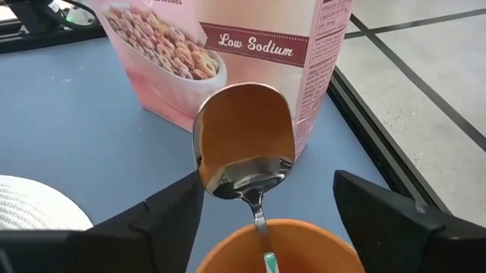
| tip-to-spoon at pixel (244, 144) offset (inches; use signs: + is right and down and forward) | 0, -1, -1 |
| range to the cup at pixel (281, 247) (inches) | 4 |
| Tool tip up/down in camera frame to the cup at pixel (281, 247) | down |
